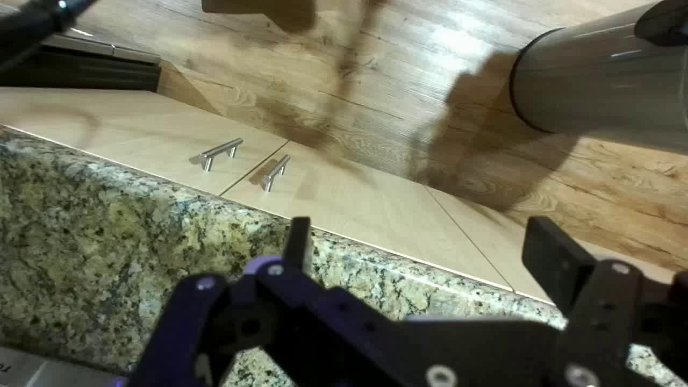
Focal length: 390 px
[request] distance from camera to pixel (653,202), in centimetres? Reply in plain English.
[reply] In camera coordinates, pixel (653,202) has a depth of 108.4 cm.
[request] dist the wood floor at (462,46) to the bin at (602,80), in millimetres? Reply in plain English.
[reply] The distance of the wood floor at (462,46) from the bin at (602,80) is about 399 mm.
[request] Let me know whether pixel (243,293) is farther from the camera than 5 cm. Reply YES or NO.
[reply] YES
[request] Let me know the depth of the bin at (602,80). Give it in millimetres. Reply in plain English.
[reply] In camera coordinates, the bin at (602,80) has a depth of 676 mm.
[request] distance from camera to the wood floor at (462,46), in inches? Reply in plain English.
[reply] Relative to the camera, the wood floor at (462,46) sits at a depth of 39.4 in.
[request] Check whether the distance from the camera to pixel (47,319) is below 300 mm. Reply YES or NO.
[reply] NO
